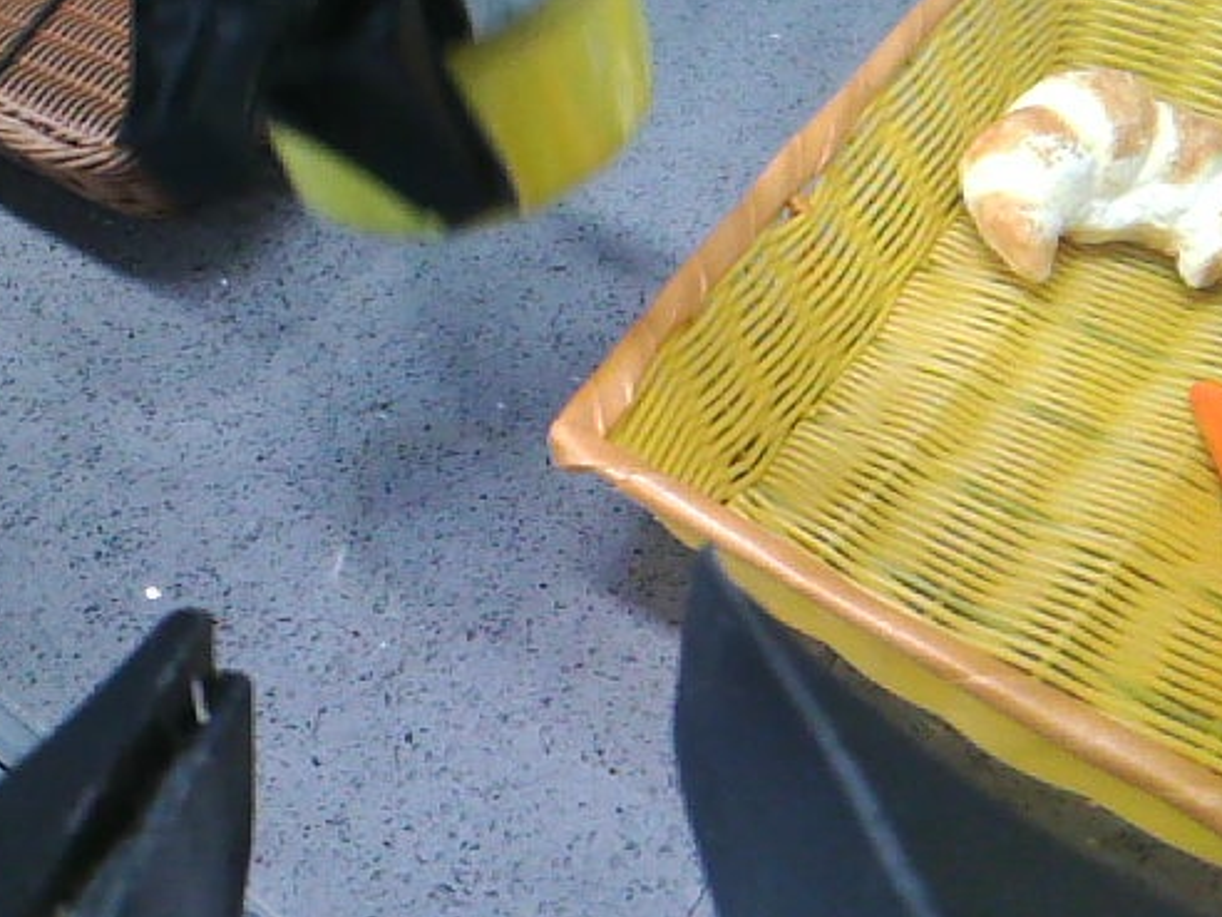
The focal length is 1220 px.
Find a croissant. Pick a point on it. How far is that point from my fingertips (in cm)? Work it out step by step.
Where the fingertips would meet: pixel (463, 689), depth ≈ 11.7 cm
Croissant: pixel (1089, 160), depth ≈ 42.4 cm
Forward = object depth - fingertip depth = 42.4 - 11.7 = 30.7 cm
Right of the fingertips ≈ 22.3 cm
Down from the fingertips ≈ -9.8 cm
Total distance = sqrt(forward^2 + right^2 + down^2) = sqrt(30.7^2 + 22.3^2 + (-9.8)^2) = 39.2 cm
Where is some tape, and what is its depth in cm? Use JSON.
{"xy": [552, 73], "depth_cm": 28.4}
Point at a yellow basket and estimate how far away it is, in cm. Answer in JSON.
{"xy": [932, 456], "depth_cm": 38.7}
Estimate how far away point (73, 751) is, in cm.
8.5
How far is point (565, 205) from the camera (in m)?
0.491
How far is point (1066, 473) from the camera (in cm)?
38.4
